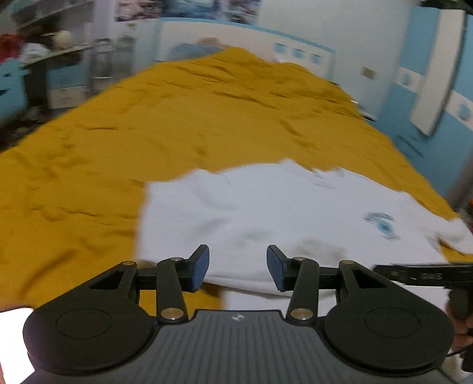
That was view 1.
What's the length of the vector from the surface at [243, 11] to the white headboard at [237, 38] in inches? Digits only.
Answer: 11.5
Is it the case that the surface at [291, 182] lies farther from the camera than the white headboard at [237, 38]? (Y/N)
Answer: N
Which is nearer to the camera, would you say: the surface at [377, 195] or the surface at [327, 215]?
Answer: surface at [327, 215]
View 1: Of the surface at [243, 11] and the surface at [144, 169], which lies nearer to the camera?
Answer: surface at [144, 169]
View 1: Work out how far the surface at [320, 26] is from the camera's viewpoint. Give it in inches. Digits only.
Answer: 57.7
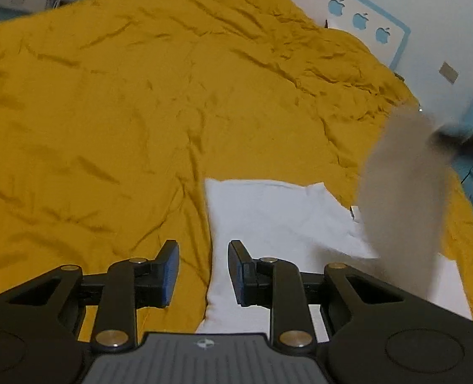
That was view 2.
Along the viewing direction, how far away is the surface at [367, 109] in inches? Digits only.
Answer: 39.9
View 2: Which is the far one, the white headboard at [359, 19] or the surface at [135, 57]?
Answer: white headboard at [359, 19]
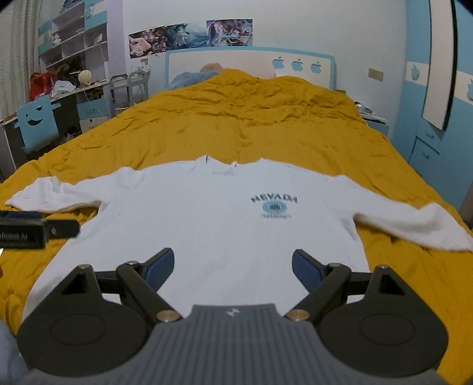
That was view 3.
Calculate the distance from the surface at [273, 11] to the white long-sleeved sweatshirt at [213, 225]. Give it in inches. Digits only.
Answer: 83.2
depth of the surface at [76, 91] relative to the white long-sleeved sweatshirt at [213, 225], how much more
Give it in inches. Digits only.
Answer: 50.3
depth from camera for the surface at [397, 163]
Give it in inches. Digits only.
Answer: 25.9
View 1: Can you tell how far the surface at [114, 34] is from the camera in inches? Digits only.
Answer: 57.0
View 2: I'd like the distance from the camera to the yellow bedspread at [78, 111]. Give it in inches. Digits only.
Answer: 15.7
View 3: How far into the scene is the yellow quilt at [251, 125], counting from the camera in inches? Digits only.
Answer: 36.8
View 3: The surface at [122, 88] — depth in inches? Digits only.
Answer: 68.2
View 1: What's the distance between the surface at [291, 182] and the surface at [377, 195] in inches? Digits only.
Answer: 10.3
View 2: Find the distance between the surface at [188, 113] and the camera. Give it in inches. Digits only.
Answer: 20.6
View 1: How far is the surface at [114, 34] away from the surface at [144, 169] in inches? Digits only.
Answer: 82.4
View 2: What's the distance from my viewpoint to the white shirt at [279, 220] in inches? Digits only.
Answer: 16.0
